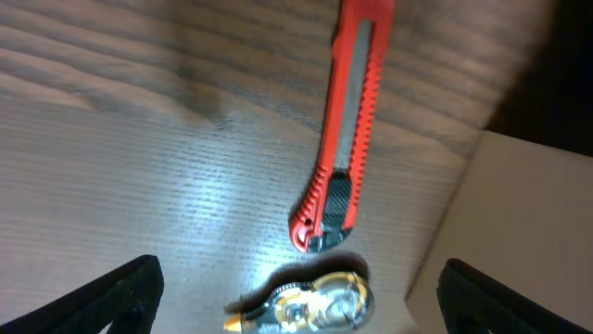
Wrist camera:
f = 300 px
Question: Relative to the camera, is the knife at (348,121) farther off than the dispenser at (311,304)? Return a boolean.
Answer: false

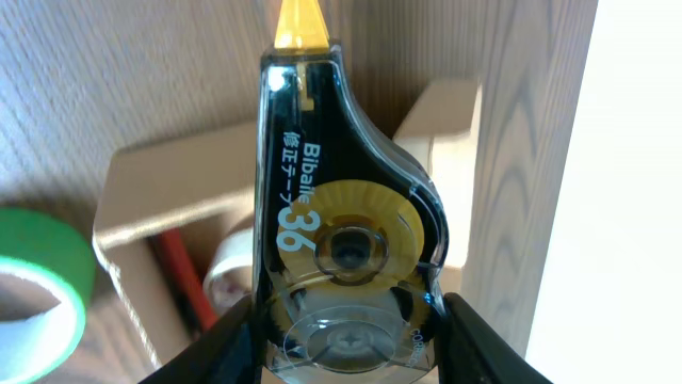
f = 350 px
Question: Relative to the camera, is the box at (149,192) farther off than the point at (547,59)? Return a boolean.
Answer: false

